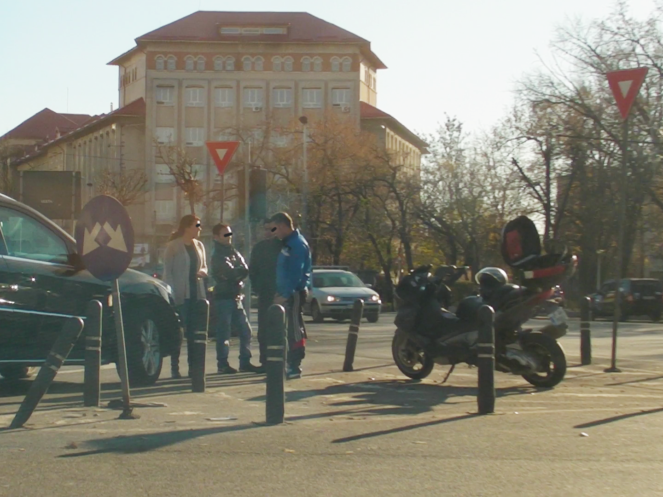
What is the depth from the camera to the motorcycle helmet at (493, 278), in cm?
1178.1
